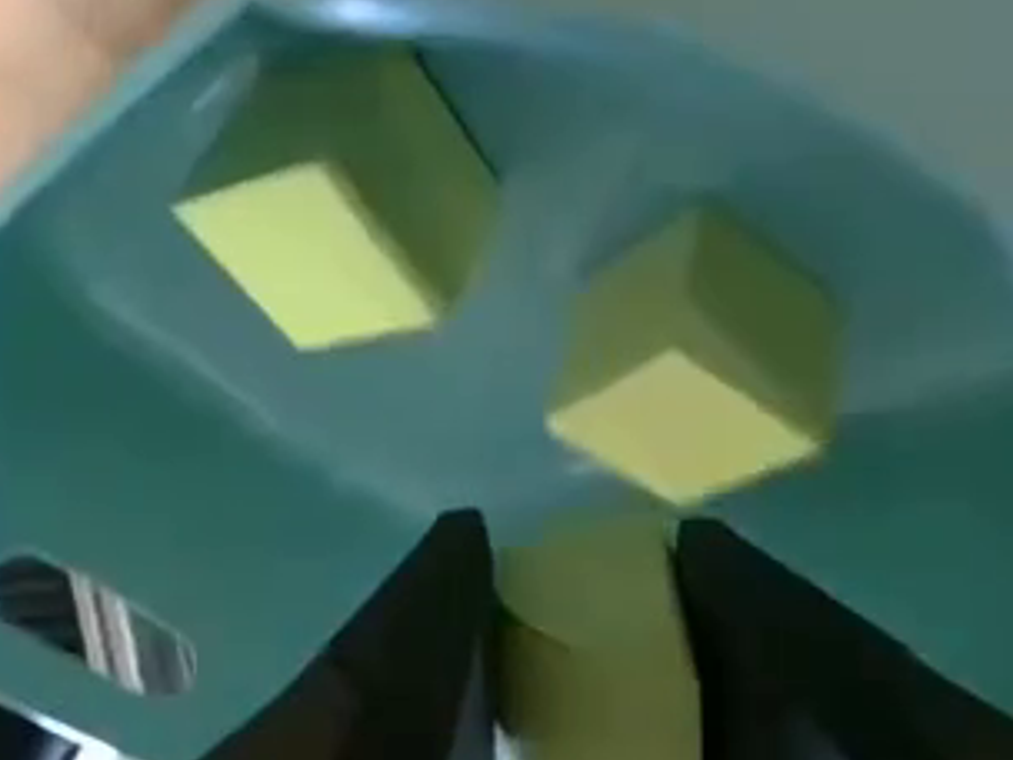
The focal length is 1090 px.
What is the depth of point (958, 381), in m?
0.184
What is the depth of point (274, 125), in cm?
14.9
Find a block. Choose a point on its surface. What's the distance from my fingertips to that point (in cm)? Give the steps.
Where the fingertips would meet: pixel (597, 558), depth ≈ 10.9 cm
Block: pixel (338, 205), depth ≈ 14.2 cm
Ahead = object depth − fingertip depth = 14.2 − 10.9 = 3.3 cm
Right of the fingertips ≈ -3.1 cm
Down from the fingertips ≈ -4.1 cm
Distance = √(ahead² + right² + down²) = √(3.3² + (-3.1)² + (-4.1)²) = 6.1 cm
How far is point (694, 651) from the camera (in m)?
0.090
